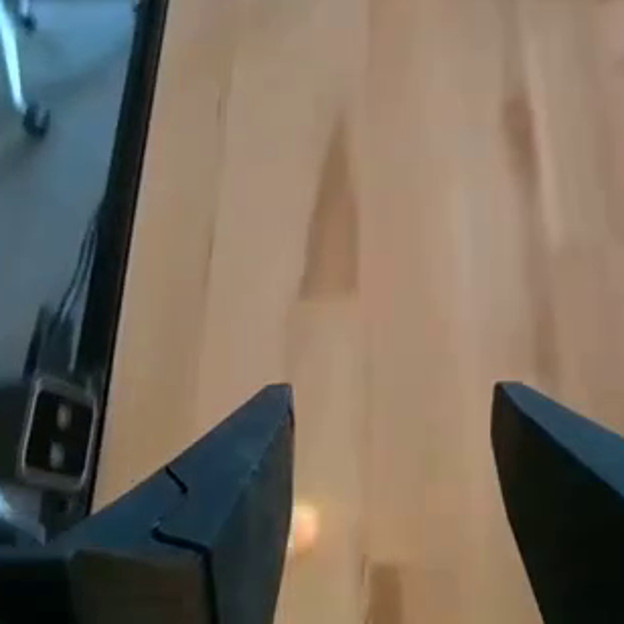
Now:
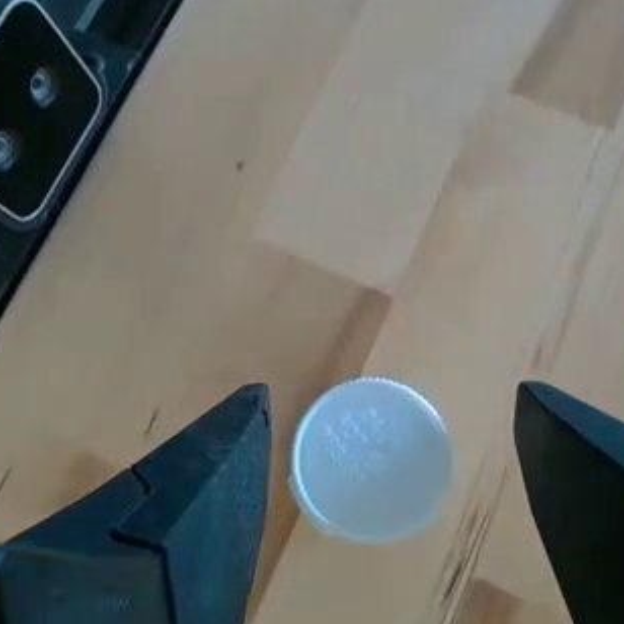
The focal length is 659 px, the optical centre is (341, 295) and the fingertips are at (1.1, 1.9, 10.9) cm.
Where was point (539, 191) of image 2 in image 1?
[332, 346]
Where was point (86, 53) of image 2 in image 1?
[78, 382]
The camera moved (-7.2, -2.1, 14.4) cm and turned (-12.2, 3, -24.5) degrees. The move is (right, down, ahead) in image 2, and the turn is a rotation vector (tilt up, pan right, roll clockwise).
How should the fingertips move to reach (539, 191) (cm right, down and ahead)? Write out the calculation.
Match in image 1: (332, 346)
Lens distortion: small
Corrected for the turn = (332, 346) rotated by (12.2, -3, 24.5) degrees = (307, 193)
Disparity in x = 307 − 539 = -232 px
Pixels from centre = 307 − 341 = -34 px
Depth = (focal length × move right − pixels from centre × move ahead) ÷ disparity = (659 × (-7.2) − (-34) × 14.4) ÷ (-232) = (-4744.8 − (-489.6)) ÷ (-232) = -4255.2 ÷ (-232) = 18.3 cm
Right of the camera = (x − centre x) × depth ÷ focal length = (539 − 341) × 18.3 ÷ 659 = 5.5 cm
Down from the camera = (y − centre y) × depth ÷ focal length = (191 − 295) × 18.3 ÷ 659 = -2.9 cm
Offset = (right, down, depth) − fingertips = (5.5, -2.9, 18.3) − (1.1, 1.9, 10.9) = (4.4, -4.8, 7.4) cm
Between the fingers? no
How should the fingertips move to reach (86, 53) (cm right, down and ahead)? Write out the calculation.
Match in image 1: (78, 382)
Lens distortion: small
Corrected for the turn = (78, 382) rotated by (12.2, -3, 24.5) degrees = (52, 117)
Disparity in y = 117 − 53 = 64 px
Pixels from centre = 117 − 295 = -178 px
Depth = (focal length × move down − pixels from centre × move ahead) ÷ disparity = (659 × (-2.1) − (-178) × 14.4) ÷ 64 = (-1383.9 − (-2563.2)) ÷ 64 = 1179.3 ÷ 64 = 18.4 cm
Right of the camera = (x − centre x) × depth ÷ focal length = (86 − 341) × 18.4 ÷ 659 = -7.1 cm
Down from the camera = (y − centre y) × depth ÷ focal length = (53 − 295) × 18.4 ÷ 659 = -6.8 cm
Offset = (right, down, depth) − fingertips = (-7.1, -6.8, 18.4) − (1.1, 1.9, 10.9) = (-8.2, -8.7, 7.5) cm
Between the fingers? no
